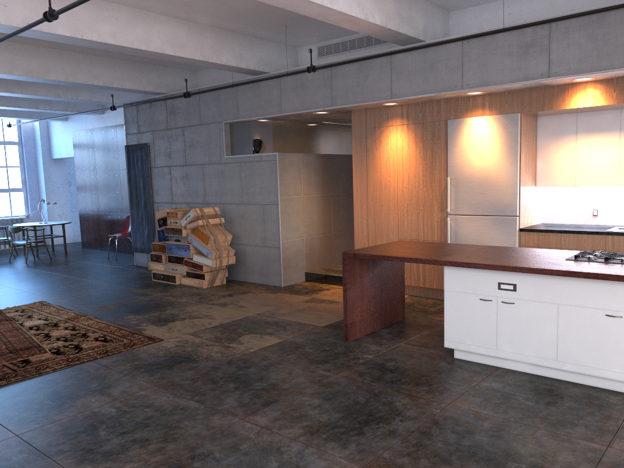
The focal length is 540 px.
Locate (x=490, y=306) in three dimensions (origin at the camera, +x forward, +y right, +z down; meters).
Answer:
(4.78, 1.38, 0.53)

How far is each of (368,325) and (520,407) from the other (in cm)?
224

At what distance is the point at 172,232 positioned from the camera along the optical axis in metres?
9.14

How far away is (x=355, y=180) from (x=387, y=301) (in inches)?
100.0

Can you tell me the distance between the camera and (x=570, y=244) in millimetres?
6315

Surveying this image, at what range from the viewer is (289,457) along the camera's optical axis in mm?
3384

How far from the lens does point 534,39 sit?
5840mm

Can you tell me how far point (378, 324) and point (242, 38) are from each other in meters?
5.05

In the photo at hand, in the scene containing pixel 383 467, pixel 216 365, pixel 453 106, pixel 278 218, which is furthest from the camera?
pixel 278 218

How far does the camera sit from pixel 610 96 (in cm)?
588

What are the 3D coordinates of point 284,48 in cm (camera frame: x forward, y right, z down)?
(908, -86, -332)

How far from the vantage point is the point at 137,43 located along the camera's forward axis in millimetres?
7017

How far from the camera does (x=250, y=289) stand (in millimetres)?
8625

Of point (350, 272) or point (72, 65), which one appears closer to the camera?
point (350, 272)

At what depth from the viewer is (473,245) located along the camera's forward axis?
19.1 ft

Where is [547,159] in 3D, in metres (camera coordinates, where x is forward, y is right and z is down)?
(6.90, 2.72, -1.10)

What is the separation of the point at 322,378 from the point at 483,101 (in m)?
4.12

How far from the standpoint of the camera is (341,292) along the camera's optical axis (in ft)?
26.9

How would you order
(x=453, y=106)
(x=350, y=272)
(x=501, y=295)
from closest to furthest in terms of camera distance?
(x=501, y=295) < (x=350, y=272) < (x=453, y=106)

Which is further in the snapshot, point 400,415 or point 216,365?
point 216,365

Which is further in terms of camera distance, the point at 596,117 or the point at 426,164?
the point at 426,164

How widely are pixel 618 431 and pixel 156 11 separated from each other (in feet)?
23.0

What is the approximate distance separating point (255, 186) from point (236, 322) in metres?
2.95
